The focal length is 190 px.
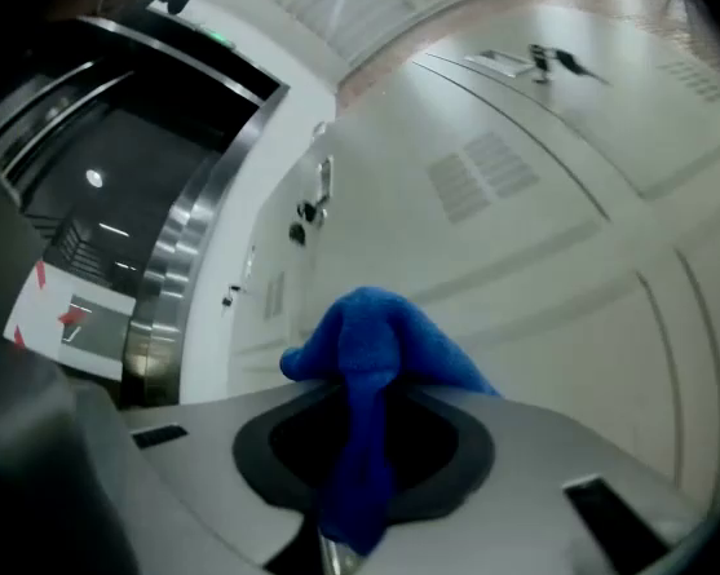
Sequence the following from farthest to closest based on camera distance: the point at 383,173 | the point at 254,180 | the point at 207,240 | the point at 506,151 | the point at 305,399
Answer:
the point at 254,180 > the point at 207,240 > the point at 383,173 > the point at 506,151 > the point at 305,399

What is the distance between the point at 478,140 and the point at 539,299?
0.416 feet

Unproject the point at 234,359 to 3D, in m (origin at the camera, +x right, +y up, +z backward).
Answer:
(-0.259, -0.151, -0.355)

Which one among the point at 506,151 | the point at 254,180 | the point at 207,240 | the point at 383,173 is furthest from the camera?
the point at 254,180

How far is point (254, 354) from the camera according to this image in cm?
28.5

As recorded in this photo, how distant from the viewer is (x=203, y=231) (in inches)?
17.04

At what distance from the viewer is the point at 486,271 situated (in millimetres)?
96

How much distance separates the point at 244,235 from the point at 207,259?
0.139 m

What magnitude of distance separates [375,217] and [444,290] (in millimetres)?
95

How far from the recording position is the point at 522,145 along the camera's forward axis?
89 millimetres

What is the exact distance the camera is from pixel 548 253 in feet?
0.244

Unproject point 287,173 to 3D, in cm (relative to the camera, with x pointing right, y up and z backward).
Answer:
(-18.8, 28.9, -44.0)

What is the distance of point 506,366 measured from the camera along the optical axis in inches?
3.07

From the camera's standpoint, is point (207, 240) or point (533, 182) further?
point (207, 240)

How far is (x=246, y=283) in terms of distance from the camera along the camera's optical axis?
0.414 m

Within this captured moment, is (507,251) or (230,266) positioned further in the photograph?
(230,266)

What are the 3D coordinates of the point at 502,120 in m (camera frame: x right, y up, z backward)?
(0.111, 0.130, -0.101)

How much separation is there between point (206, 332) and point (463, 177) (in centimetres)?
54.4

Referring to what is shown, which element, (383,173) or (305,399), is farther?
(383,173)

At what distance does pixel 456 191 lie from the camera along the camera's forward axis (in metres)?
0.119

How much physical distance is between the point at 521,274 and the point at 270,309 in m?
0.292

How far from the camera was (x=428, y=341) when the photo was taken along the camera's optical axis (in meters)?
0.089

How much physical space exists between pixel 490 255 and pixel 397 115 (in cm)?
22.1
